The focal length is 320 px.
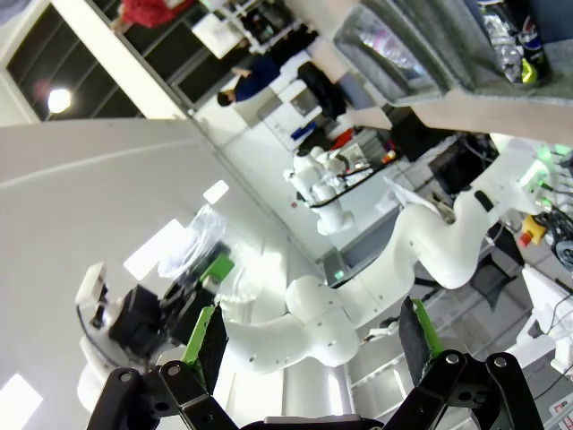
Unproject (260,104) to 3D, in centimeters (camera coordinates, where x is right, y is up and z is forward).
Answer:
(-41.5, 210.3, 552.0)

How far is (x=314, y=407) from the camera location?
264.1 centimetres

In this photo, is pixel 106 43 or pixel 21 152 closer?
pixel 21 152

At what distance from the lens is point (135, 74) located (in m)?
5.16

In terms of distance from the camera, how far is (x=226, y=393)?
198.2 centimetres

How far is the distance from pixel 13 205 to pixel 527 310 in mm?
4070

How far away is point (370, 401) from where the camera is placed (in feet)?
10.05

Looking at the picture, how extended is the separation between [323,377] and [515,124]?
3250 mm

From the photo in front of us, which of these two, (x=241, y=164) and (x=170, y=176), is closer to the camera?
(x=170, y=176)

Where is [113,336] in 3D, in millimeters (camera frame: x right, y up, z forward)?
(-209, -137, 347)

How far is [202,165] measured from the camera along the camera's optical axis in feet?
15.28

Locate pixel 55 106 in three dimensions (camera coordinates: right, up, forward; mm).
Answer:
(-3158, 1627, 3552)

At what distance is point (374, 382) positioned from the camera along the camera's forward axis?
3.13 m

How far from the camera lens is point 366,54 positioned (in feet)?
2.26

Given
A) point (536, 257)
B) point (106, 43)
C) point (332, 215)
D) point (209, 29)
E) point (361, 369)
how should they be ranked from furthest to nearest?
point (106, 43)
point (209, 29)
point (361, 369)
point (332, 215)
point (536, 257)

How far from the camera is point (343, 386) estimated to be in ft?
10.73

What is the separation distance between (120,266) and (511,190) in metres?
2.16

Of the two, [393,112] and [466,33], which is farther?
[393,112]

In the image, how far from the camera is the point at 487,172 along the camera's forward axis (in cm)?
67.8

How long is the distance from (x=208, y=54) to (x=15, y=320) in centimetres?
552.5

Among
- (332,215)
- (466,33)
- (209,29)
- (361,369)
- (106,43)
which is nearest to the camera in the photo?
(466,33)

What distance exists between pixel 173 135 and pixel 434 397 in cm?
483.8

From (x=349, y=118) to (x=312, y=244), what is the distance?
12.865 feet
